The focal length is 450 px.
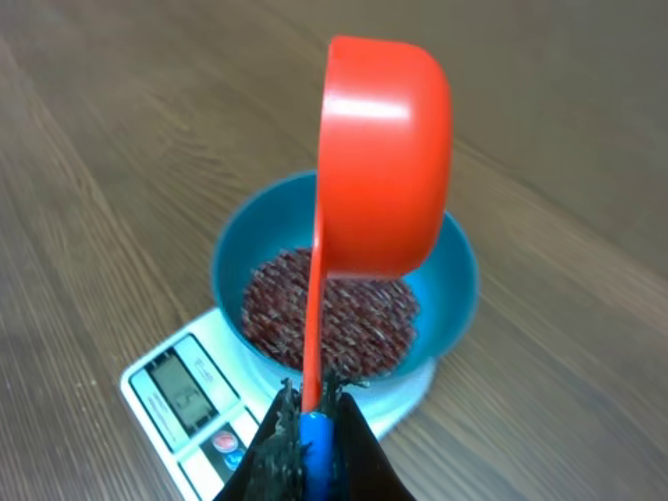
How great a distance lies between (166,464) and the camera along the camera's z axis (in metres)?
0.29

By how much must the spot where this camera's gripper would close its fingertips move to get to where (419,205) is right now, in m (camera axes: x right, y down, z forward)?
(0.021, -0.045, 0.009)

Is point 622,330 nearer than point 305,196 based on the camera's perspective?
No

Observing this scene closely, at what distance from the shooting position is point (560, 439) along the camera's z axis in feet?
1.08

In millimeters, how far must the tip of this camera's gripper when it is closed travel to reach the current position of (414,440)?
255

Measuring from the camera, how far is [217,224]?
0.44 meters

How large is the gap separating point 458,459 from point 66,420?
0.28 metres

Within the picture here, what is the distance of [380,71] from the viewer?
104 mm

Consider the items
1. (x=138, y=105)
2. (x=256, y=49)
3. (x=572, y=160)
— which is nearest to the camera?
(x=572, y=160)

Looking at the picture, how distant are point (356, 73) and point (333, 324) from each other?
0.745 feet

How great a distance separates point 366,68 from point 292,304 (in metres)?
0.23

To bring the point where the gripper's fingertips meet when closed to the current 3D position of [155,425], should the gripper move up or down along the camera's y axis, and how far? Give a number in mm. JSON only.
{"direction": "down", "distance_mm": 84}

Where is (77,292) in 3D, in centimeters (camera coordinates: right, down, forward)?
(-22.0, 3.6, 38.2)

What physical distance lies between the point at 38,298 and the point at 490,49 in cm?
48.3

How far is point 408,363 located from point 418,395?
0.108ft

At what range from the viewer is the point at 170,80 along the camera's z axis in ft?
1.94

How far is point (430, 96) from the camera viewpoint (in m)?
0.10

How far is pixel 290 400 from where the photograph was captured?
0.279ft

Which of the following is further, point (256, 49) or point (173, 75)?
point (256, 49)

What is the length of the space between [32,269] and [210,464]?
0.25 m

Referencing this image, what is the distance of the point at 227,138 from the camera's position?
0.52m

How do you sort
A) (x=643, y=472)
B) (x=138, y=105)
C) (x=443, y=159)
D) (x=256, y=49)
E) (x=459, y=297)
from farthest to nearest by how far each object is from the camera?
(x=256, y=49), (x=138, y=105), (x=643, y=472), (x=459, y=297), (x=443, y=159)

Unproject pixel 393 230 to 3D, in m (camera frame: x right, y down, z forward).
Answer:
(0.014, -0.005, 0.106)

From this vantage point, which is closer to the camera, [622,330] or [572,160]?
[622,330]

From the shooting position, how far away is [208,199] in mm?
459

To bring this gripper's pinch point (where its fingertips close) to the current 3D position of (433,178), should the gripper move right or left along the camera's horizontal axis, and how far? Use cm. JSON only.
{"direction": "right", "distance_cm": 2.4}

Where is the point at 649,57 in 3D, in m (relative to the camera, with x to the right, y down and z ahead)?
(0.246, -0.150, 0.352)
